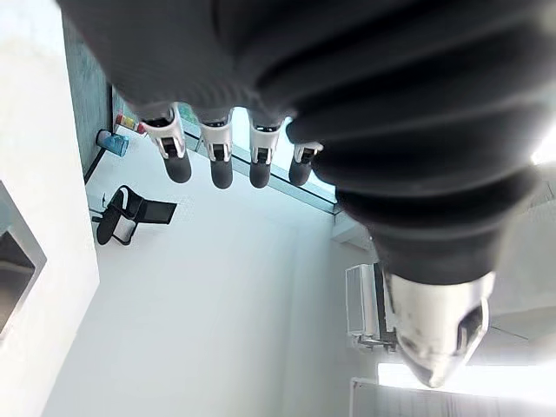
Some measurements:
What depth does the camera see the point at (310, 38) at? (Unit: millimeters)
61 mm
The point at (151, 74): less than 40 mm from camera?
no
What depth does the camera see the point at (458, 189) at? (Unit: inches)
2.6 in
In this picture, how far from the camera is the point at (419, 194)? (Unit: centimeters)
7.0 cm
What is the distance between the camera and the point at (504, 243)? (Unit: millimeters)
84 mm
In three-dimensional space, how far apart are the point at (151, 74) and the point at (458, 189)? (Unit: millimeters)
92 mm
